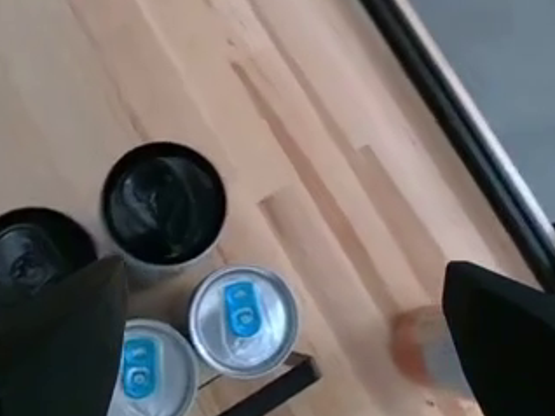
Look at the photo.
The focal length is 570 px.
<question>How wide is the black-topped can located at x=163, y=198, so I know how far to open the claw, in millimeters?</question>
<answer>54 mm</answer>
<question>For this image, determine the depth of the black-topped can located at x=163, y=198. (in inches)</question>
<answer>9.7 in</answer>
